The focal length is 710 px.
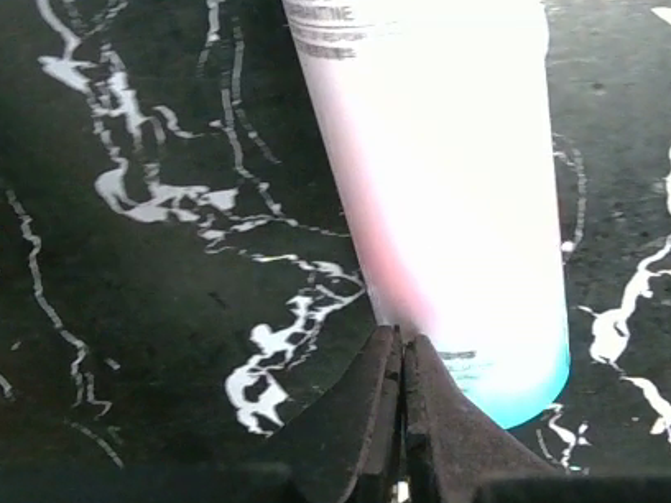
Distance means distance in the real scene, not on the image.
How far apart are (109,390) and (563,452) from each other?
0.146 metres

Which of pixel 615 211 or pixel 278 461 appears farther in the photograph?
pixel 615 211

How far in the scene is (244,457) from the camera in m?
0.224

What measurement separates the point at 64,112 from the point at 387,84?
0.267ft

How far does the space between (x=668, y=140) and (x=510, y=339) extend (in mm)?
72

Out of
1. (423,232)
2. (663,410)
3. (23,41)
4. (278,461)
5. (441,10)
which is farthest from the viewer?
(663,410)

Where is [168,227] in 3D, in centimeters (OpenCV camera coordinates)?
(-4.0, -0.6, 17.8)

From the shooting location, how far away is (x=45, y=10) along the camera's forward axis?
0.149m

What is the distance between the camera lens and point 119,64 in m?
0.156

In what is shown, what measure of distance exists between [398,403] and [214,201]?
0.278 feet

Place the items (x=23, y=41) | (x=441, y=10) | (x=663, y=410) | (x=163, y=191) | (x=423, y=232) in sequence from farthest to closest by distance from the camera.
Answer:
(x=663, y=410), (x=163, y=191), (x=23, y=41), (x=423, y=232), (x=441, y=10)

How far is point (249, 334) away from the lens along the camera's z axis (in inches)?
7.80

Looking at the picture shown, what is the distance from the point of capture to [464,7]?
10.8cm

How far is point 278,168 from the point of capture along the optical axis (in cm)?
17.0

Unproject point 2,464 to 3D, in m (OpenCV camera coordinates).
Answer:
(-0.099, 0.064, 0.222)

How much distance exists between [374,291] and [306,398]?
0.252 ft

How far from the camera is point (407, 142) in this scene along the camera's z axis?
0.119 m

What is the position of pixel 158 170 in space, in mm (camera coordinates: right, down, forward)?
(-40, -19, 170)

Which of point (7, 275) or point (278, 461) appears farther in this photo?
point (7, 275)

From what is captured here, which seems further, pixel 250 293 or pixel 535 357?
pixel 250 293

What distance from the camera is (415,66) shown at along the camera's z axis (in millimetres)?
112

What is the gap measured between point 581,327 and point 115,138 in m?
0.135

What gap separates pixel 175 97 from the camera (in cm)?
16.0
